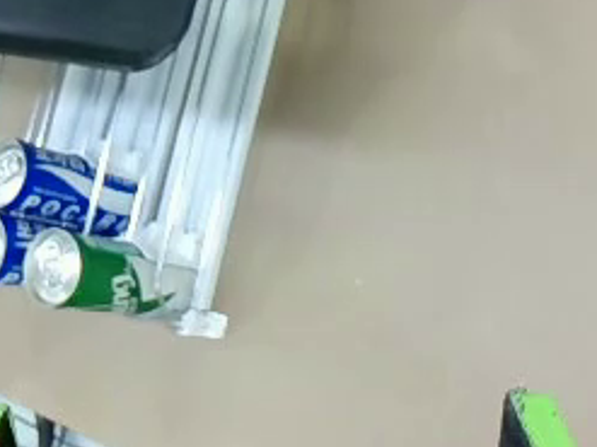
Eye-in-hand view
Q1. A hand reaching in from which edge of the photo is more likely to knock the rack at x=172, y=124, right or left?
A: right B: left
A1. B

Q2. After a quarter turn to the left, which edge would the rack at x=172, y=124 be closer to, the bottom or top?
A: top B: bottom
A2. B

